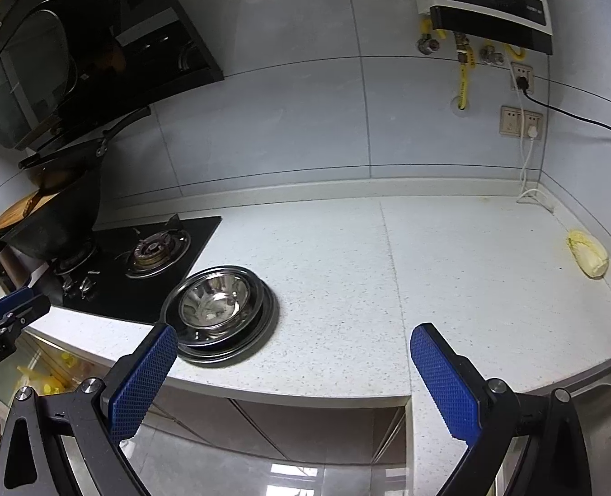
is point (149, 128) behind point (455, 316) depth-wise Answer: yes
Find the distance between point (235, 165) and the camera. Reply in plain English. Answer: 0.740 meters or so.
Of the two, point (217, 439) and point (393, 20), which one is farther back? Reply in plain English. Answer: I think point (217, 439).
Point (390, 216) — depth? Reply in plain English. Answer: Point (390, 216) sits about 0.655 meters away.
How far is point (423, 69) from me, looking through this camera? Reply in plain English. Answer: That's 0.530 meters.
